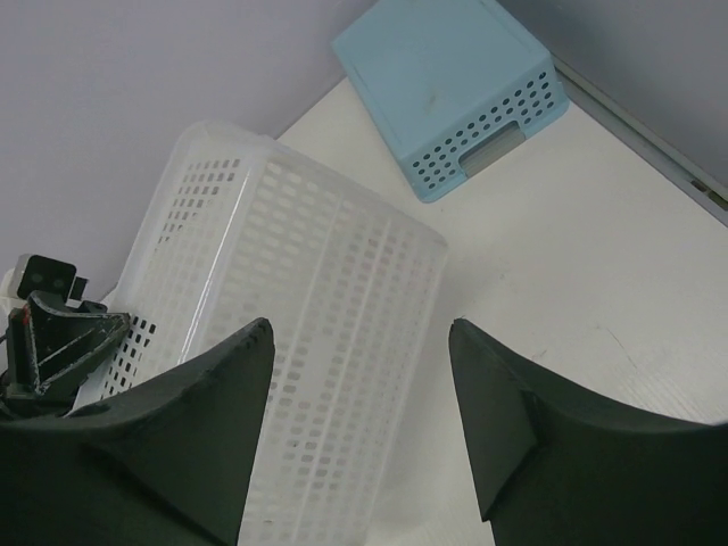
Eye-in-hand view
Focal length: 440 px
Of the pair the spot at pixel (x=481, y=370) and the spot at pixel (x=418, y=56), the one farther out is the spot at pixel (x=418, y=56).
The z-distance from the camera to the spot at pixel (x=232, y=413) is 4.1 in.
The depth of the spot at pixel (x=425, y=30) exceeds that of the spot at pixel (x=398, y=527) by 3.8 in.
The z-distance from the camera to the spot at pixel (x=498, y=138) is 20.2 in.
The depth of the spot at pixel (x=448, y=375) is 18.6 in.
